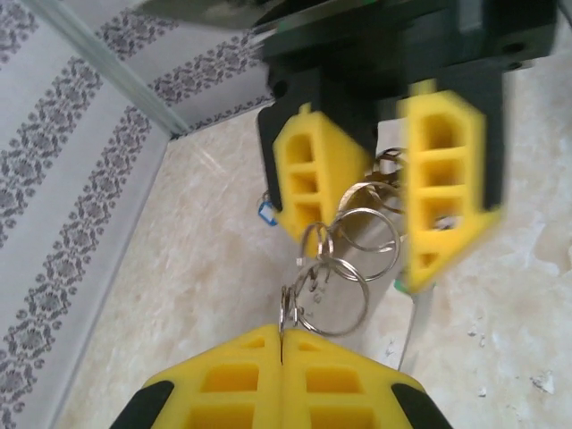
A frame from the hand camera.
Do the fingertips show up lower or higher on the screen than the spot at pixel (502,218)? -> lower
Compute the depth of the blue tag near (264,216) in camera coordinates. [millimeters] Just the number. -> 501
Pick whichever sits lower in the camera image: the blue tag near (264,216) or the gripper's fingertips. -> the gripper's fingertips
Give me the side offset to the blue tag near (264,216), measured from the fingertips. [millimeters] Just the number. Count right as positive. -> -25
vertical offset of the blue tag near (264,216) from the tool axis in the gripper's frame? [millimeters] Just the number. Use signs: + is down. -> 147
